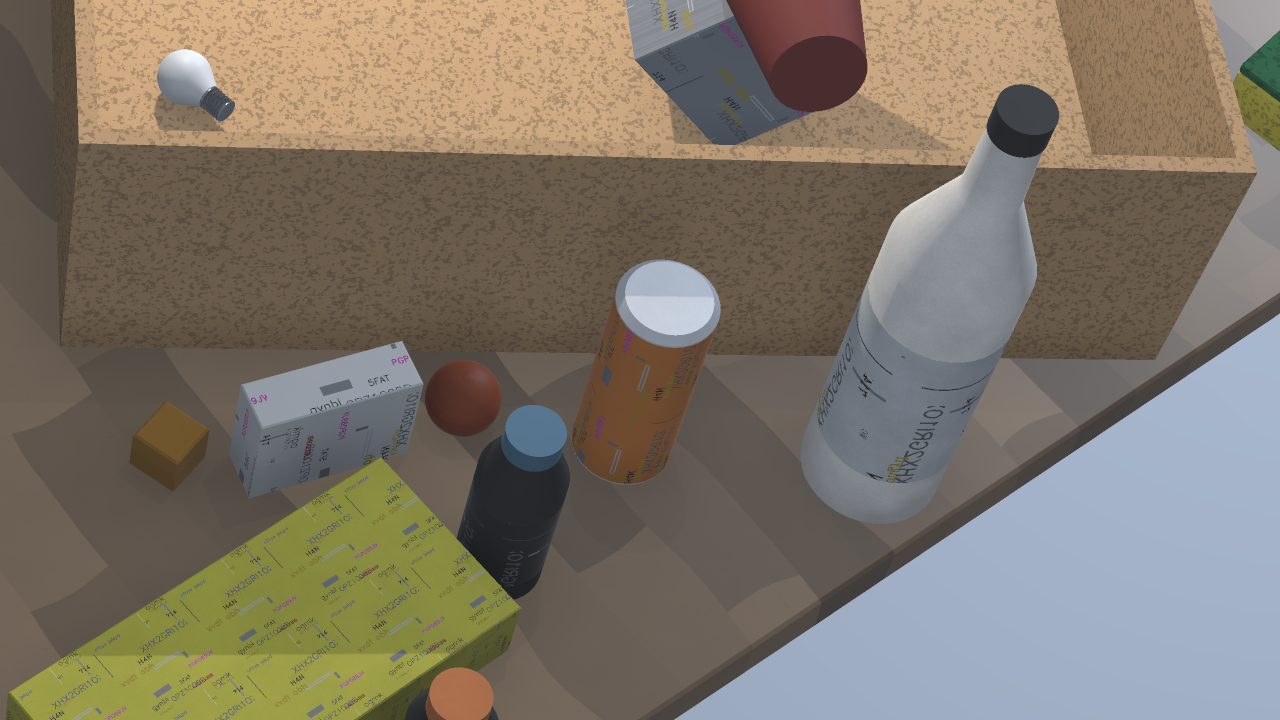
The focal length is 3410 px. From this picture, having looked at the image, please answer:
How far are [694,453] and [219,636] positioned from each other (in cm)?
29.5

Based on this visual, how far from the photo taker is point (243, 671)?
162.3 cm

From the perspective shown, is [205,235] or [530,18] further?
[530,18]

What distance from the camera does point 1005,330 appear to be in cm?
166.8

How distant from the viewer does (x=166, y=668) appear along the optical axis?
1.616 metres

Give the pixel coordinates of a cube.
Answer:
[169,446]

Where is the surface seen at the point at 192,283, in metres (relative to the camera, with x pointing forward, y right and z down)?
(1.728, -0.227, -0.039)

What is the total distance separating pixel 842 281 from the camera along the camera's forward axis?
1.794 metres

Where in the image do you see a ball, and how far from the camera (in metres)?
[463,398], 1.745 metres

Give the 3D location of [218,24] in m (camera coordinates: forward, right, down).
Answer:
(1.899, -0.235, -0.187)

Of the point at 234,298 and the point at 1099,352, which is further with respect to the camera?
the point at 1099,352

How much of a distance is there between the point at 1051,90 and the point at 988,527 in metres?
0.974

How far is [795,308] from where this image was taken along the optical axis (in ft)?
5.937

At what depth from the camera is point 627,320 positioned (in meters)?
1.674

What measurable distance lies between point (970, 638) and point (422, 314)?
1168 mm

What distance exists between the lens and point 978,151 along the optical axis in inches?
62.89

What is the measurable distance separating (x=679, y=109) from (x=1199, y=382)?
1230mm

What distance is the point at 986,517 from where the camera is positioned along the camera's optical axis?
2.920 m
